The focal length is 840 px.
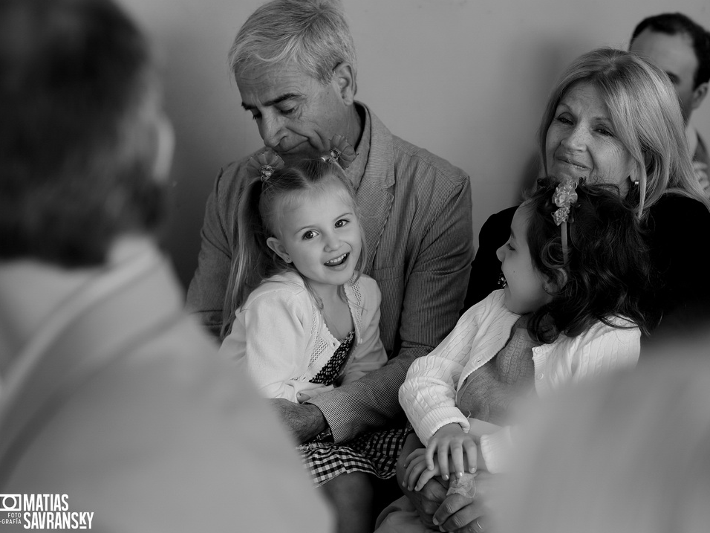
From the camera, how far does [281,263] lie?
2.33 m

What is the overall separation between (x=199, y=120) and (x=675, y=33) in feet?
6.49

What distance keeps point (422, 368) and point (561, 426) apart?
1.51m

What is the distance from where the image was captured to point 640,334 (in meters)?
1.87

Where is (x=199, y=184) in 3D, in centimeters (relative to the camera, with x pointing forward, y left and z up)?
(299, 55, 29)

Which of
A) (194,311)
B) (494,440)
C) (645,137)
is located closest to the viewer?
(494,440)

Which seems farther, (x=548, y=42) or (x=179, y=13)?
(x=548, y=42)

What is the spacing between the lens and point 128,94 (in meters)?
0.65

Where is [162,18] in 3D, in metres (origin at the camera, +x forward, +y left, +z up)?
(2.74, 0.63, 0.81)

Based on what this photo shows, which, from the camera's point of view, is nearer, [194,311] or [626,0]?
[194,311]

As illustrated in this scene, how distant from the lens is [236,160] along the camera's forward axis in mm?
2925

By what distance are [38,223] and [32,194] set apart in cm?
2

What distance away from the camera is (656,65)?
2240mm

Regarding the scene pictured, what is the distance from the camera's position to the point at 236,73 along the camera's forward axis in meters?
2.40

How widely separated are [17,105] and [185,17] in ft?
7.55

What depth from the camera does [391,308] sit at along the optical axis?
96.6 inches

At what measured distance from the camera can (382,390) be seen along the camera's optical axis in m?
2.25

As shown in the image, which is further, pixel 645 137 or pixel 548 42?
pixel 548 42

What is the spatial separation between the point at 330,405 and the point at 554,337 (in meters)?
0.61

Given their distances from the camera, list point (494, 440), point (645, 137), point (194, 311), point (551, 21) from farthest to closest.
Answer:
point (551, 21) → point (194, 311) → point (645, 137) → point (494, 440)

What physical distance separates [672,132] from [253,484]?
1824 mm

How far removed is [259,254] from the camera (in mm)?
2337

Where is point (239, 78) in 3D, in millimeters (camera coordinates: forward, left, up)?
(2396, 328, 533)
